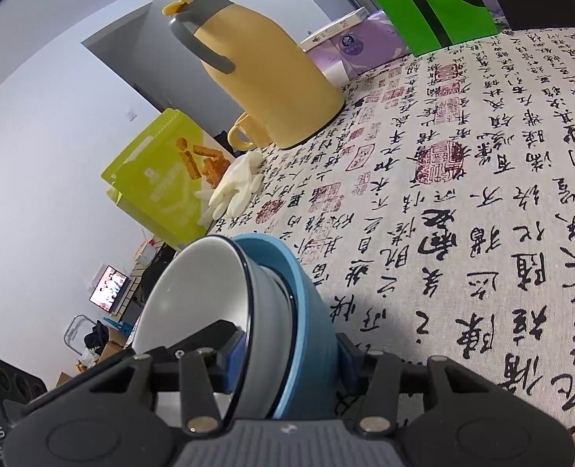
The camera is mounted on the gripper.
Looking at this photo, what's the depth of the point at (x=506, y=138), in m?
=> Around 0.18 meters.
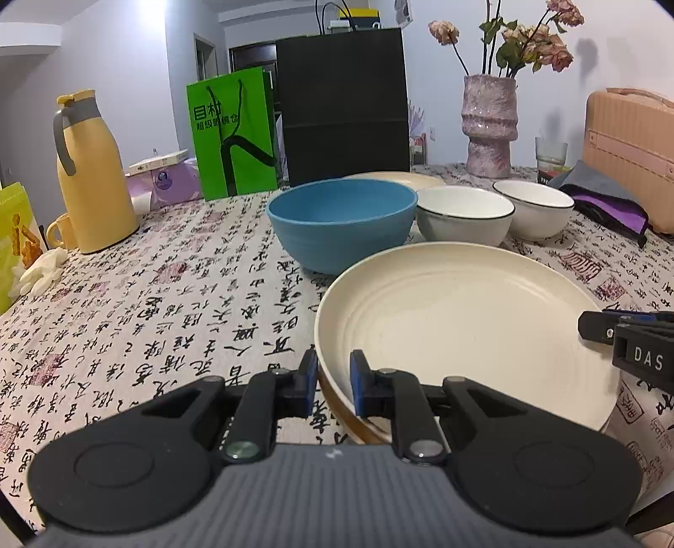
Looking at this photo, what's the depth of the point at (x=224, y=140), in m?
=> Around 0.60 meters.
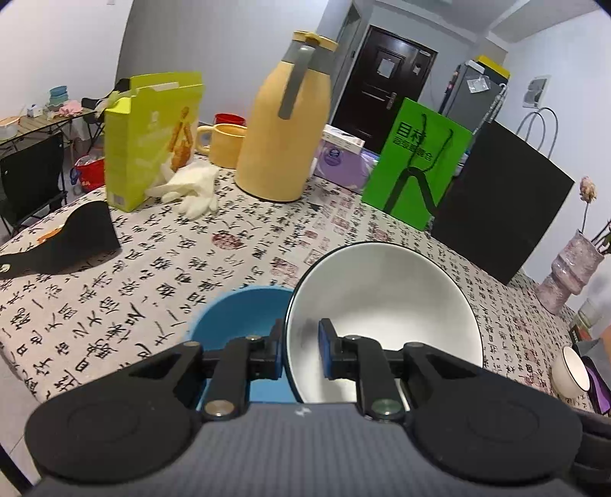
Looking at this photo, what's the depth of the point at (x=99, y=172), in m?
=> Around 1.46 meters.
